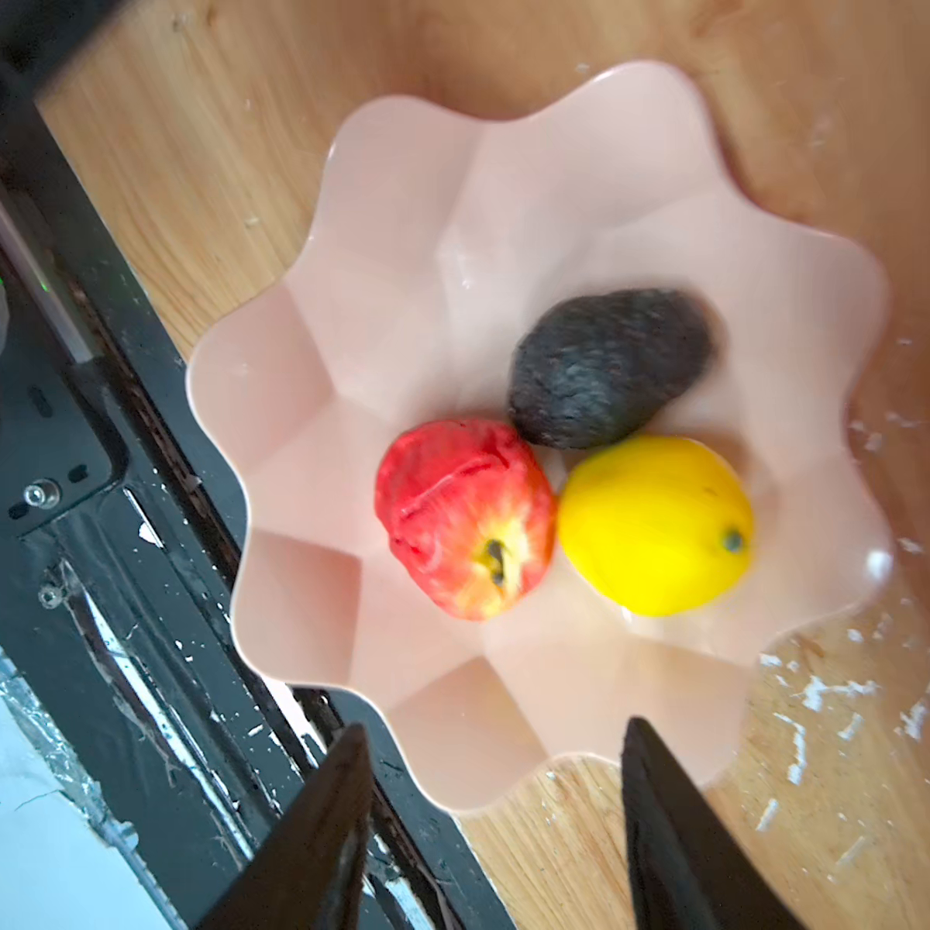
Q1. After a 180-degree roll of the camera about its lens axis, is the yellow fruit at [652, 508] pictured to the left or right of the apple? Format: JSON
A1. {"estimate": "left"}

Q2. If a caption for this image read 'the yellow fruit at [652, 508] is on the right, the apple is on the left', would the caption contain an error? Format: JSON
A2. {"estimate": "no"}

